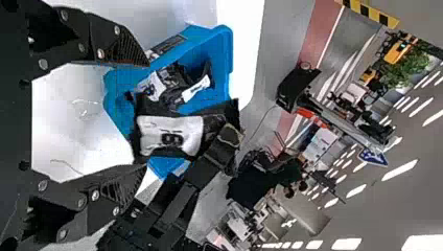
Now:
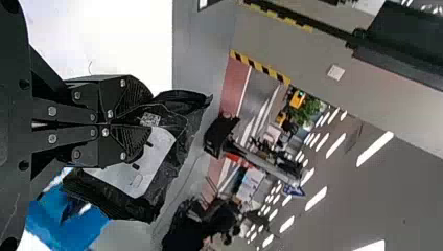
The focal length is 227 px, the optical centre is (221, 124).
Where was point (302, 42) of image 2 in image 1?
out of view
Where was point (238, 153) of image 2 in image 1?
[314, 109]
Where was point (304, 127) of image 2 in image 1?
[397, 88]
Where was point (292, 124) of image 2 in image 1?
[381, 84]
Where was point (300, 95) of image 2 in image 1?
[401, 48]
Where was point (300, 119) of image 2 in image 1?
[393, 79]
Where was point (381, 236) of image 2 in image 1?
out of view
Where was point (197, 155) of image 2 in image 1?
[269, 107]
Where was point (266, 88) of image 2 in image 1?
[355, 39]
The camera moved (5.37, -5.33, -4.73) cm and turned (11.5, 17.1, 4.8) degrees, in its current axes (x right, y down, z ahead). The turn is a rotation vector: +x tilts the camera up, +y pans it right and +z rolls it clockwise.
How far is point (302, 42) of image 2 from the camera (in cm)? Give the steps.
Same point in image 1: out of view, so can't triangulate
Estimated depth: about 218.7 cm
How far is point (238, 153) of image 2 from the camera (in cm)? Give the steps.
Same point in image 1: (314, 109)
Lens distortion: small
With the camera's turn undone = (314, 109) rotated by (-11.5, -17.1, -4.8) degrees = (242, 150)
Shift in x = 242 - 238 = 4 px, too small to triangulate
Estimated depth: about 350.6 cm
